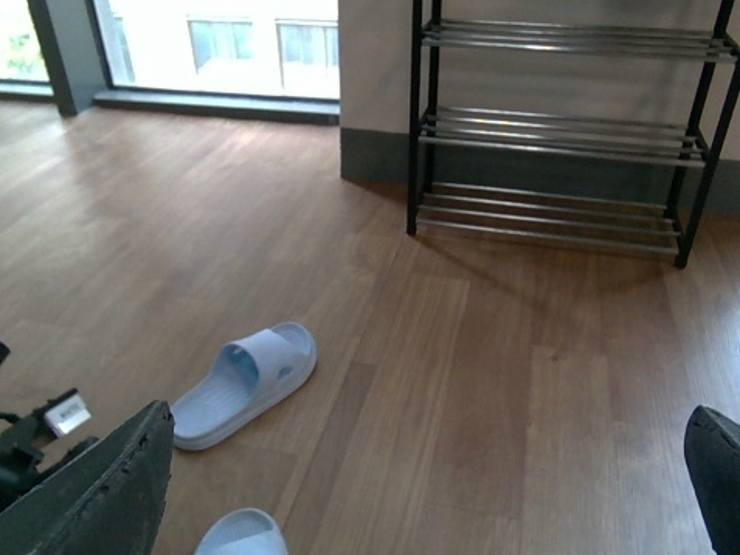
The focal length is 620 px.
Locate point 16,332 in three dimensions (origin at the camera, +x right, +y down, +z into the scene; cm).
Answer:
(-53.7, 8.4, 94.0)

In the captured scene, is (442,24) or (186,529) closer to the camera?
(186,529)

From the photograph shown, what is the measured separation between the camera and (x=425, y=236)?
3.985 feet

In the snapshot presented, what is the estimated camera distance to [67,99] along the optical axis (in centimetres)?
185.6

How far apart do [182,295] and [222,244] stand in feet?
0.583

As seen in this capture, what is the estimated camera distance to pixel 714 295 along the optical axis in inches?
40.48

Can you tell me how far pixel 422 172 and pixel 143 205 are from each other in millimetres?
604

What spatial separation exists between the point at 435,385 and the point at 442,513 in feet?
0.668

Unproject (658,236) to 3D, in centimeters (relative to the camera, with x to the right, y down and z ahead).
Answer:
(57.5, -8.2, 121.8)

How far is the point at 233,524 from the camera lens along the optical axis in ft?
2.103

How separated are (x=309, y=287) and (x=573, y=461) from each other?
1.677ft

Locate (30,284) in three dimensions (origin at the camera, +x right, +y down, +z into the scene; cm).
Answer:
(-57.9, 1.2, 105.5)

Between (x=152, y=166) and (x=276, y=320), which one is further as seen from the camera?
(x=152, y=166)

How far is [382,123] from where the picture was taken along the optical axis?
4.418ft

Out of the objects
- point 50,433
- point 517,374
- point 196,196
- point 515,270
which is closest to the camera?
point 50,433

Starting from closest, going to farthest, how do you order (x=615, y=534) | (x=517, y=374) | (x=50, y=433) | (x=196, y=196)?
(x=50, y=433) → (x=615, y=534) → (x=517, y=374) → (x=196, y=196)

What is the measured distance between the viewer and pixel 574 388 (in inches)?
32.78

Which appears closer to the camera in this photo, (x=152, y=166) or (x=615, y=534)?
(x=615, y=534)

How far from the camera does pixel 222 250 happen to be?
1.157 m

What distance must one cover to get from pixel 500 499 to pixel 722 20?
931 millimetres

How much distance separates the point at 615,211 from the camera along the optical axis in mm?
1302

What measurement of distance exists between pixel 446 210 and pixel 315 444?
67.9cm

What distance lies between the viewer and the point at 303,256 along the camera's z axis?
3.732ft
